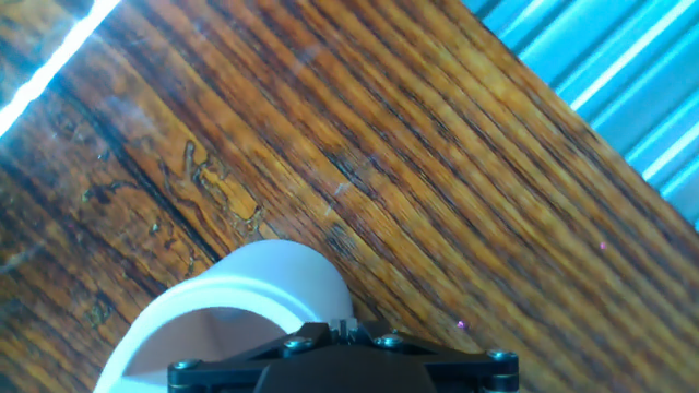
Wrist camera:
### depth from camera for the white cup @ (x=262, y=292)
10.8 inches

